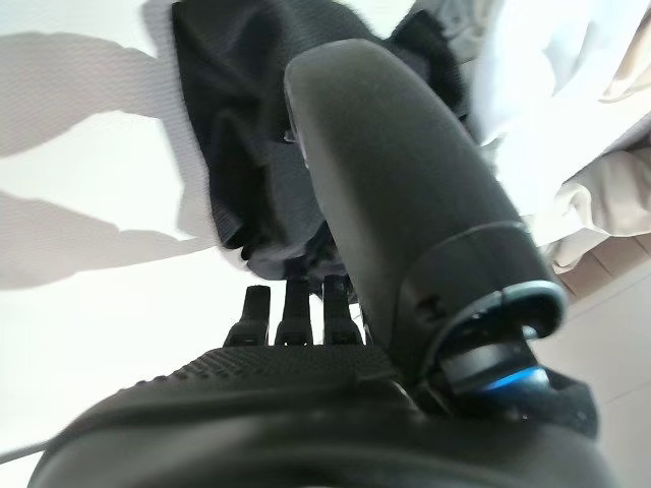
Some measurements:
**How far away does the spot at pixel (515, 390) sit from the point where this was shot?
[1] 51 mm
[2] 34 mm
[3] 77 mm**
[1] 51 mm

